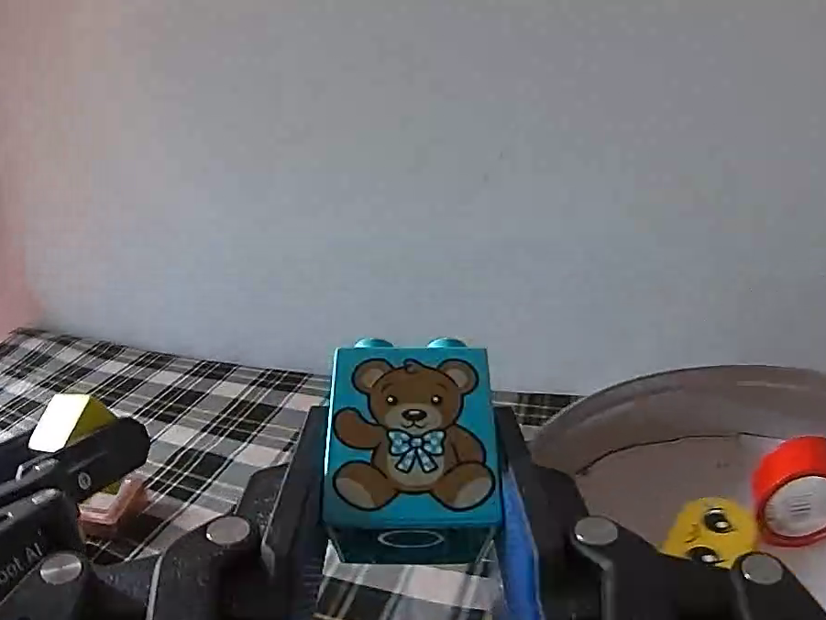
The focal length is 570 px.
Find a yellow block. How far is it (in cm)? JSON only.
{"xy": [71, 414], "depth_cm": 16.8}
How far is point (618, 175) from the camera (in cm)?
34.6
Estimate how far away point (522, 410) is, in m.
0.382
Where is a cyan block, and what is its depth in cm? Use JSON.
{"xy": [412, 468], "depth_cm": 9.9}
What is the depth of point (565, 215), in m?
0.365
